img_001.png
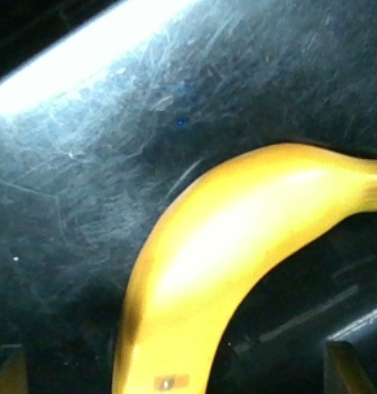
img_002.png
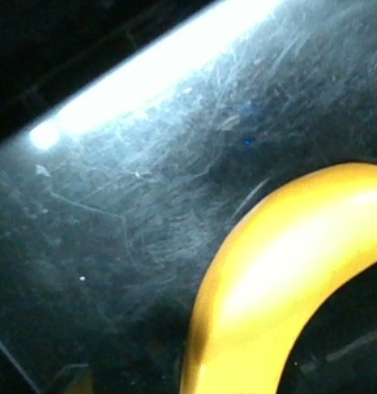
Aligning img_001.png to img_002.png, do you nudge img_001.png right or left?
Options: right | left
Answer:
right
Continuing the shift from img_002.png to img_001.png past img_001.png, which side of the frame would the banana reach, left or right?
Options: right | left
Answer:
left
